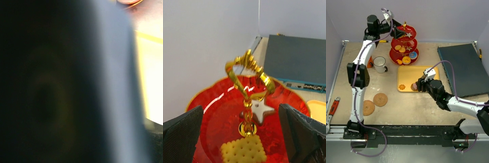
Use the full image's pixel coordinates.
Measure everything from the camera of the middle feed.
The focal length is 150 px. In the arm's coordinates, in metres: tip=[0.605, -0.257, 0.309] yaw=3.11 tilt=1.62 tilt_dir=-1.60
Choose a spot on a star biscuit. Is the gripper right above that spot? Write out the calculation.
Star biscuit: pixel (261, 110)
Where the gripper would land: (246, 129)
Error right in the picture ≈ 0.021 m
Error up in the picture ≈ 0.026 m
Picture right, in the arm's axes = (cos(yaw), sin(yaw)) = (cos(3.11), sin(3.11)) = (-1.000, 0.032)
Picture up, in the arm's axes = (-sin(yaw), cos(yaw)) = (-0.032, -1.000)
Move = error right · picture right + error up · picture up = 0.021 · (-1.000, 0.032) + 0.026 · (-0.032, -1.000) = (-0.022, -0.025) m
New position = tip + move = (0.605, -0.257) + (-0.022, -0.025) = (0.583, -0.282) m
Distance to move = √((-0.022)² + (-0.025)²) = 0.033 m
Lined up (within 0.02 m)? 0.033 ≥ 0.02, so no
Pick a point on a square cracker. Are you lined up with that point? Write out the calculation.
Square cracker: pixel (243, 149)
Where the gripper would land: (246, 129)
Error right in the picture ≈ -0.002 m
Error up in the picture ≈ -0.026 m
Picture right, in the arm's axes = (cos(yaw), sin(yaw)) = (cos(3.11), sin(3.11)) = (-1.000, 0.032)
Picture up, in the arm's axes = (-sin(yaw), cos(yaw)) = (-0.032, -1.000)
Move = error right · picture right + error up · picture up = -0.002 · (-1.000, 0.032) + (-0.026) · (-0.032, -1.000) = (0.003, 0.026) m
New position = tip + move = (0.605, -0.257) + (0.003, 0.026) = (0.608, -0.231) m
Distance to move = √(0.003² + 0.026²) = 0.026 m
Lined up (within 0.02 m)? 0.026 ≥ 0.02, so no
